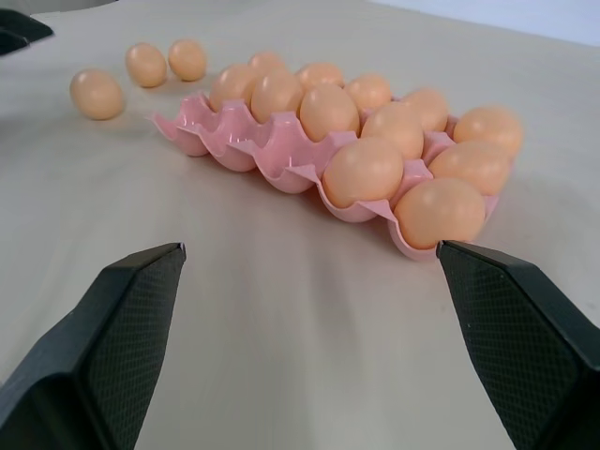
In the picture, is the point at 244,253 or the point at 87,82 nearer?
the point at 244,253

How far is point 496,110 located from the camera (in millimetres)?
246

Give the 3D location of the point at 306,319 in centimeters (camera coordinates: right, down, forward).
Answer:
(0.5, 4.5, 17.7)

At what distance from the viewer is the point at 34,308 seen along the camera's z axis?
0.18 meters

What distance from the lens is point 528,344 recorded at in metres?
0.07

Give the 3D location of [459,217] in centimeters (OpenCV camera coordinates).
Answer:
(7.9, -0.3, 17.6)

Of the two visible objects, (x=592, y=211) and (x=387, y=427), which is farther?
(x=592, y=211)

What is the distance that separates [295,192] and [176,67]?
0.752ft

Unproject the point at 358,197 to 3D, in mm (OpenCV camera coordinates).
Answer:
(34, -14, 196)

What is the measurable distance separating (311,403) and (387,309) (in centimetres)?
6.1

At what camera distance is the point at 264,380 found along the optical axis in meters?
0.15

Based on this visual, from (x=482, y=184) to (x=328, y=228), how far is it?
0.296 feet

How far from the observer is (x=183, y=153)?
11.08 inches

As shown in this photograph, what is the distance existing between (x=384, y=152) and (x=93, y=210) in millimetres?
181

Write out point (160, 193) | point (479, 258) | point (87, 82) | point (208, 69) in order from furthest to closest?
1. point (208, 69)
2. point (87, 82)
3. point (160, 193)
4. point (479, 258)

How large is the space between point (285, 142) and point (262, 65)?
3.74 inches

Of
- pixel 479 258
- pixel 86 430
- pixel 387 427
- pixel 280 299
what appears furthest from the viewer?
pixel 280 299

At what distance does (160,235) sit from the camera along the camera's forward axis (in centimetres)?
21.5

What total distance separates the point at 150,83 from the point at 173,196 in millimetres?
181

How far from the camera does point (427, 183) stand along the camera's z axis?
0.19 metres

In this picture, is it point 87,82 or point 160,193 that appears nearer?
point 160,193

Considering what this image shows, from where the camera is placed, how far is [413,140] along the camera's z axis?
0.747 ft

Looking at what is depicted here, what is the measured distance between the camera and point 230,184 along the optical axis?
10.00 inches
